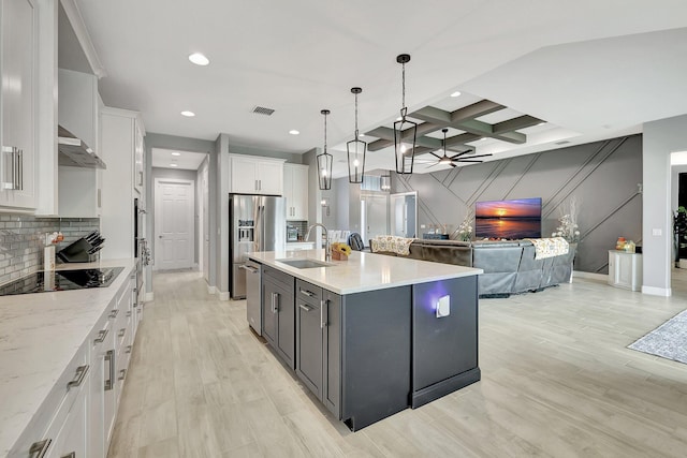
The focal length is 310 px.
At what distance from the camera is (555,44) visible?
2.59 meters

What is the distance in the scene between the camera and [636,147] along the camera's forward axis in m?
5.88

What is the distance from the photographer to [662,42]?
2.78m

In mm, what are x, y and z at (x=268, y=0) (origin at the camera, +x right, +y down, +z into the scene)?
(-487, -1493, 2031)

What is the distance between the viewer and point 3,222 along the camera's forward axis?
198 cm

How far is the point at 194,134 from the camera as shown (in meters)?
5.12

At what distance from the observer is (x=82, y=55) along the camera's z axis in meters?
2.39

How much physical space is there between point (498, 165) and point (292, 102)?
252 inches

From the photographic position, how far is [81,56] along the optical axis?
7.87ft

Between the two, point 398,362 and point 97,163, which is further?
point 97,163

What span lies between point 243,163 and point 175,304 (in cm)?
251

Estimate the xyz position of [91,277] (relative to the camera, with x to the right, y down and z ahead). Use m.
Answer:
(-1.74, 0.33, 2.15)

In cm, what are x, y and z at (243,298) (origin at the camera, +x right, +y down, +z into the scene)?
(-167, 116, 518)

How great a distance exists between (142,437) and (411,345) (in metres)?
1.70

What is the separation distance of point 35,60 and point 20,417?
181 centimetres

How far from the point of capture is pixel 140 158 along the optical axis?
158 inches

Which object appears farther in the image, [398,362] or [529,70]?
[529,70]

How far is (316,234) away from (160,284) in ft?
10.7

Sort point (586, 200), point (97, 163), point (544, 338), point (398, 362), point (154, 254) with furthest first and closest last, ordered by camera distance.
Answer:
point (154, 254) → point (586, 200) → point (544, 338) → point (97, 163) → point (398, 362)

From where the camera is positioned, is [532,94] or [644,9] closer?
[644,9]

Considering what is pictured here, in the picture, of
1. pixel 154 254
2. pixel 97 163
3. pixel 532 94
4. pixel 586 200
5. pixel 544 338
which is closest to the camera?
pixel 97 163

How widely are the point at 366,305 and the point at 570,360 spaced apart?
2164 millimetres

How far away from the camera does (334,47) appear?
2.57 meters
